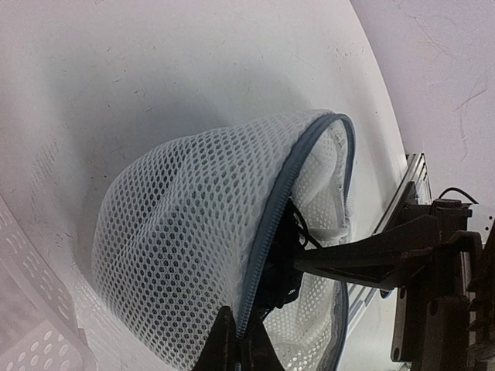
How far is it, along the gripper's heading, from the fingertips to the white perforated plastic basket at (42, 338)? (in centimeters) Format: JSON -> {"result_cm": 0.9}
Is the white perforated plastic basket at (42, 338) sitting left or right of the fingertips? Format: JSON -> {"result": "left"}
